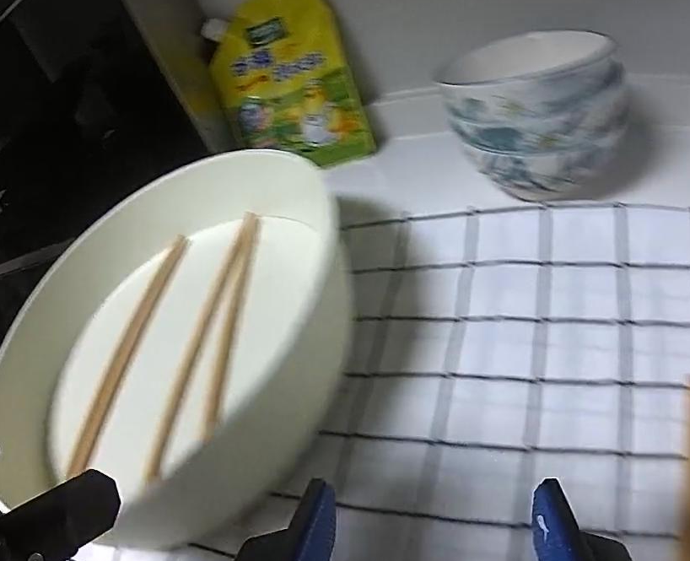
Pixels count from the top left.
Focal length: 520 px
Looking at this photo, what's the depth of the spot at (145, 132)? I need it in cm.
45.4 cm
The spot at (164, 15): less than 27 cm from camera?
no
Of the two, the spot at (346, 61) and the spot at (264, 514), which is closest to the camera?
the spot at (264, 514)
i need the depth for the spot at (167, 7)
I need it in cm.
39.7 cm
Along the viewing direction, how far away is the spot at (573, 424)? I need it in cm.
22.5 cm
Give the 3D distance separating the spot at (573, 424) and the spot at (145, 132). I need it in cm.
43.2 cm
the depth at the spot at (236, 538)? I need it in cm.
25.2 cm
